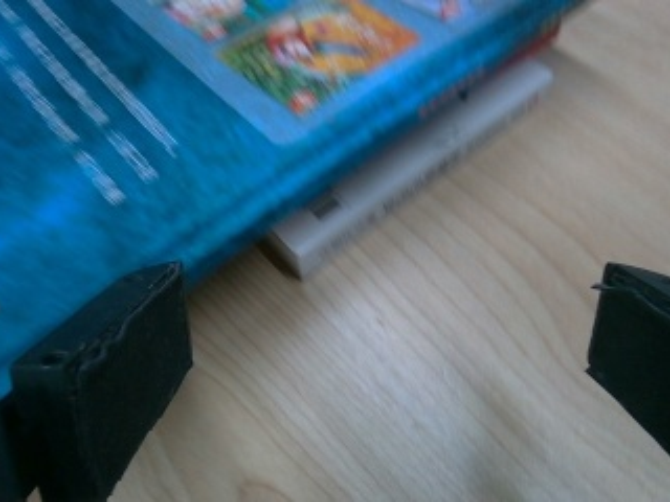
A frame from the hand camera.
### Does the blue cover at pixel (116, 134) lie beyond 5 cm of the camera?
yep

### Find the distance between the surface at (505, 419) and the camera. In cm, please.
12.8 cm

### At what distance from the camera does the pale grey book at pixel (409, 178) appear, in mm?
153 mm

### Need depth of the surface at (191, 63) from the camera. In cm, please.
14.0 cm

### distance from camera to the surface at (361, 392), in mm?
134 mm

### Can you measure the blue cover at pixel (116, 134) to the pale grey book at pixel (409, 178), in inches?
3.5 in

